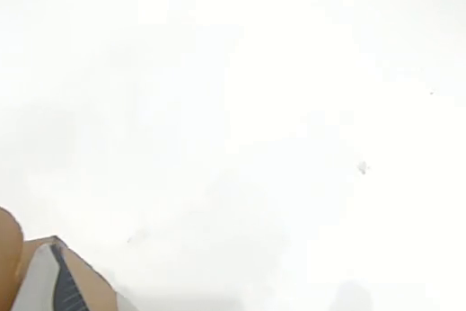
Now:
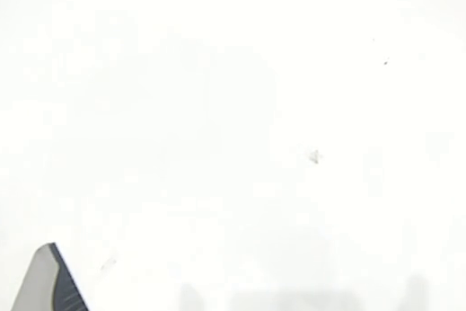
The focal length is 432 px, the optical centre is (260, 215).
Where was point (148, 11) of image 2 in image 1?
out of view
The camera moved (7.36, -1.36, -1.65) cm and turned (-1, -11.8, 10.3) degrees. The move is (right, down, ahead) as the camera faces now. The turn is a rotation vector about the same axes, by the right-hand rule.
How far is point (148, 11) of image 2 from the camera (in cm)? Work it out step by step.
Match in image 1: out of view, so can't triangulate
Depth: about 32.1 cm
